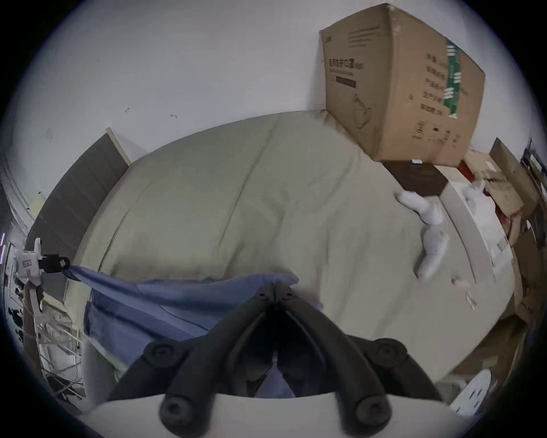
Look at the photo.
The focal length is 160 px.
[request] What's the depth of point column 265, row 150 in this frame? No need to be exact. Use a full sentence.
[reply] Along the camera's viewing axis, point column 265, row 150 is 52 cm out.
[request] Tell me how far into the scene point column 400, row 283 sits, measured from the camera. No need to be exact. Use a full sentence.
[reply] Seen from the camera, point column 400, row 283 lies at a depth of 22 cm.
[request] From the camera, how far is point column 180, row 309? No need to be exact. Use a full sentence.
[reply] Point column 180, row 309 has a depth from the camera of 21 cm.
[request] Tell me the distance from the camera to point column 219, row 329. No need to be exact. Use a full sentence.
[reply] The range from the camera to point column 219, row 329 is 6 cm.
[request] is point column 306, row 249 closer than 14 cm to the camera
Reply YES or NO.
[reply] NO
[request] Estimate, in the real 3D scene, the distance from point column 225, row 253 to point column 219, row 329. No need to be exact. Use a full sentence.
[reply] The actual distance between point column 225, row 253 and point column 219, row 329 is close to 26 cm.
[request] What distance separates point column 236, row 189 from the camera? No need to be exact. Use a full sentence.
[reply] The depth at point column 236, row 189 is 42 cm.
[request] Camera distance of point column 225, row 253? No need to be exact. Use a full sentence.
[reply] Looking through the camera, point column 225, row 253 is about 31 cm away.
